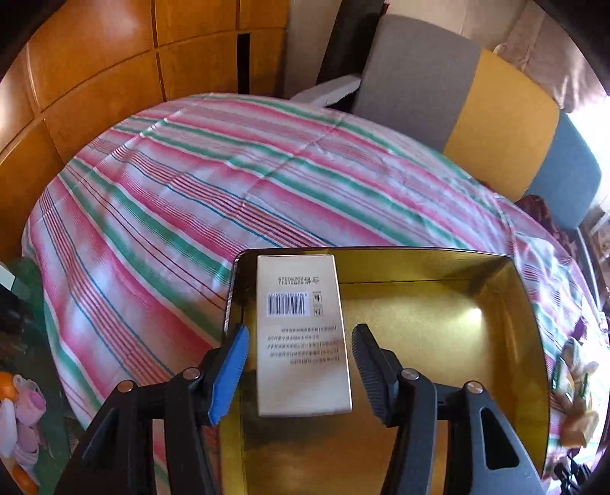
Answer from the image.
(1) Tell me the distance between the camera and the striped cloth at (191,190). Give it in cm.
Solution: about 25.5 cm
(2) Which one is closer to the lens, the surface at (310,87) or the barcode at (288,304), in this image?
Solution: the barcode at (288,304)
(3) Distance of the surface at (416,283) from camera < 40 cm? (yes/no)
Solution: yes
(4) Give the 3D distance separating the barcode at (288,304) and the striped cloth at (191,190). Give it in cm.
Solution: about 20.9 cm
